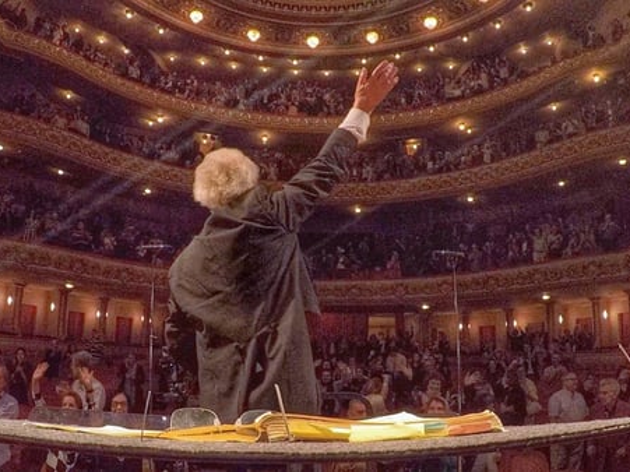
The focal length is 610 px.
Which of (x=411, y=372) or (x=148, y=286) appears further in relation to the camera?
(x=148, y=286)

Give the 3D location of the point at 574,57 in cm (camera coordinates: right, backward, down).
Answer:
(911, -2153, -625)

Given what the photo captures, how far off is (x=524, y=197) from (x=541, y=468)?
18.9 meters

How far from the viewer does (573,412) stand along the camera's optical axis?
888cm

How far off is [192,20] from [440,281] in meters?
15.6

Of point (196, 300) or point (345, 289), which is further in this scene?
point (345, 289)

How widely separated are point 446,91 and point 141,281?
14.9 meters

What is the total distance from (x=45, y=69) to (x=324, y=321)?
1503 centimetres

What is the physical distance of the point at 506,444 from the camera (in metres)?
1.11

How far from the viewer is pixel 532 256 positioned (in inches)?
879

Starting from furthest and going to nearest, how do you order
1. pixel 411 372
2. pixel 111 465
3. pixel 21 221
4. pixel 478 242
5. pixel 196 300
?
pixel 478 242 > pixel 21 221 > pixel 411 372 > pixel 111 465 > pixel 196 300

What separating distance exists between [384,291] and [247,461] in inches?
931

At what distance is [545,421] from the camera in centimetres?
1327

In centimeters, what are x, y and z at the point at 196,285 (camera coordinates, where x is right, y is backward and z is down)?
(-47, -239, 20)

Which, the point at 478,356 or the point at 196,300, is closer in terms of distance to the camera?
the point at 196,300

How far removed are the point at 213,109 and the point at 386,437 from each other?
82.5 ft

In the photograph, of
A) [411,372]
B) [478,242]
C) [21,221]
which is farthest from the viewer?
[478,242]

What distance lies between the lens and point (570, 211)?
2425 centimetres

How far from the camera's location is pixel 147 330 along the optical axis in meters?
26.3

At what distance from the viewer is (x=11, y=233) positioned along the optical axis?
1982 cm

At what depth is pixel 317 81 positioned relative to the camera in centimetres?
2967

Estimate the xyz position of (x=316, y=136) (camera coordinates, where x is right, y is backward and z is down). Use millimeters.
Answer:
(56, -26947, -4433)

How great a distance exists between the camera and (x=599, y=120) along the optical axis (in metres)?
21.2
